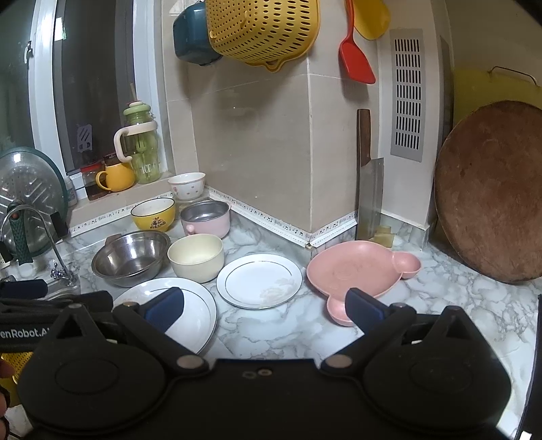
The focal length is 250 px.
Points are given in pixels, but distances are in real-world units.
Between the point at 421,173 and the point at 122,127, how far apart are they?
85.4 cm

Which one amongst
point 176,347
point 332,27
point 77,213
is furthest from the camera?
point 77,213

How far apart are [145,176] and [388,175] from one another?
26.91 inches

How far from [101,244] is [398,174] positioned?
2.679 ft

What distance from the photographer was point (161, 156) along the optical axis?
2.589 ft

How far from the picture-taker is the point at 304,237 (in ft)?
1.594

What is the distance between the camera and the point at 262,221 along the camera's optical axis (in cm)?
56.7

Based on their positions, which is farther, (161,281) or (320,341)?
(161,281)

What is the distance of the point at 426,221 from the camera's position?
0.498 meters

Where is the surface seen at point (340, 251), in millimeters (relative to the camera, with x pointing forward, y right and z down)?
(502, 153, 45)

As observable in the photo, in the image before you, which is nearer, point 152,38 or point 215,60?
point 215,60

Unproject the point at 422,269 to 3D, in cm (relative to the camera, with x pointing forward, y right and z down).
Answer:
(45.7, 33.1, 8.5)

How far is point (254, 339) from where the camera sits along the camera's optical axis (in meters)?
0.353

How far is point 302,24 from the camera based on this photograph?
26.7 cm

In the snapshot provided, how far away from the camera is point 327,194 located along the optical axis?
1.521 ft

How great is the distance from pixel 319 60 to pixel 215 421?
44.6 cm

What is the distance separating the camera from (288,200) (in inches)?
19.17

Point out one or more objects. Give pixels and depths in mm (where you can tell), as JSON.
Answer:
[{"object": "small white plate", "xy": [258, 281], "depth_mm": 470}, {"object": "cleaver", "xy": [369, 200], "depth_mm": 529}, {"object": "yellow colander", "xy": [264, 30], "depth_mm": 270}, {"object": "round wooden board", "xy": [491, 189]}, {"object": "pink-sided steel bowl", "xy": [205, 216]}, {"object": "large white plate", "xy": [192, 311], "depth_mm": 390}]
